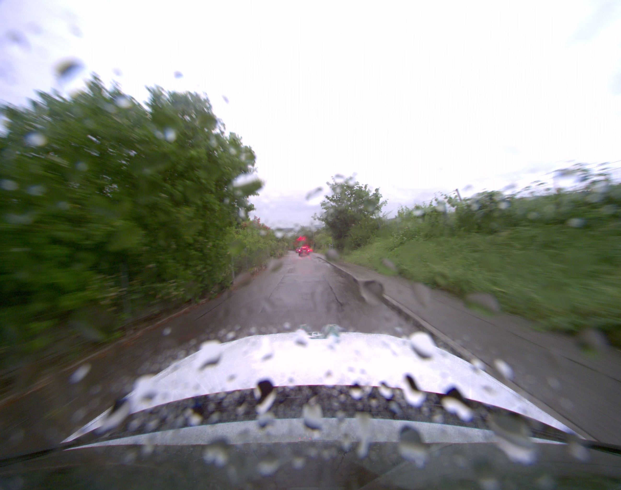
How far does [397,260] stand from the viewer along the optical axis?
9.77m

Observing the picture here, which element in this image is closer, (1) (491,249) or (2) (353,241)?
(1) (491,249)

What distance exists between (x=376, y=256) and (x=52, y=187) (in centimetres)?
1226

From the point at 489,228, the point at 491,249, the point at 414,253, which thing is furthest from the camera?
the point at 414,253

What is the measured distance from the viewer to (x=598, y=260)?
12.7 ft

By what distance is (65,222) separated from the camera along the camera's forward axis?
10.3 feet

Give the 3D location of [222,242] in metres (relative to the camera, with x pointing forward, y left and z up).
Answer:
(6.88, 2.58, 0.07)

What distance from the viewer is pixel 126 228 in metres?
3.32

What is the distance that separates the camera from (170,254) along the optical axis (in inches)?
200

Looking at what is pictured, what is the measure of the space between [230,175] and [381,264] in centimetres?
815

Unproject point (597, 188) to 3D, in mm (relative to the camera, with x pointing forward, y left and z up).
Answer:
(4449, -5656, 1090)

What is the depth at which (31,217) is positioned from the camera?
101 inches

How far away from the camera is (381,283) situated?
7825 mm

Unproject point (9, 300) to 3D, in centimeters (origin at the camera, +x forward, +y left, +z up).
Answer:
(274, 345, -63)

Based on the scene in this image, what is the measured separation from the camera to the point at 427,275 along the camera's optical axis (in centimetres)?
683

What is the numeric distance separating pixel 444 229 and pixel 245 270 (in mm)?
9177

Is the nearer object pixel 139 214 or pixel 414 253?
pixel 139 214

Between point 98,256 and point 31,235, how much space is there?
1.11 m

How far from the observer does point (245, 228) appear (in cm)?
1914

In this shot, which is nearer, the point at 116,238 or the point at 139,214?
the point at 116,238

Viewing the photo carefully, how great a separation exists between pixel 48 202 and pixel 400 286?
24.3 feet

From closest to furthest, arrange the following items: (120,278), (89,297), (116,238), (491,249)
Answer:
(89,297) < (116,238) < (120,278) < (491,249)

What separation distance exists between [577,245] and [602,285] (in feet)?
5.13
